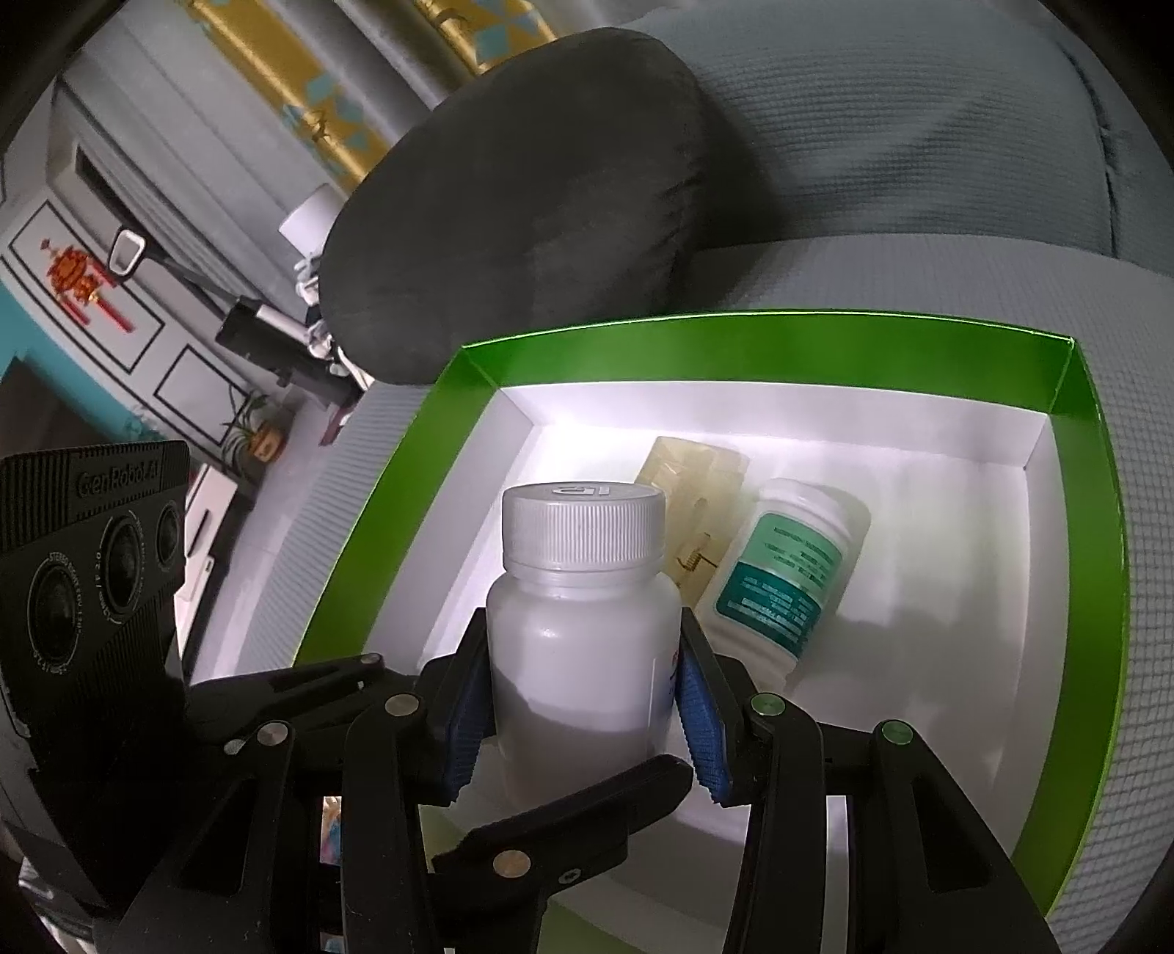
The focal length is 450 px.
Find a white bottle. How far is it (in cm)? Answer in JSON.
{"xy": [583, 616], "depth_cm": 8.0}
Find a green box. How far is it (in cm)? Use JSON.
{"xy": [734, 330], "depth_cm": 13.9}
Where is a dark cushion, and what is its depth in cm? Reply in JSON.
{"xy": [528, 198], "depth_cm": 21.3}
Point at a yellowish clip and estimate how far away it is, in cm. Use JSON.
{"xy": [693, 484], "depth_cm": 16.6}
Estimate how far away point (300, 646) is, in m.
0.165
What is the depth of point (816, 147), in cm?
21.7
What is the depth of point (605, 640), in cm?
8.0
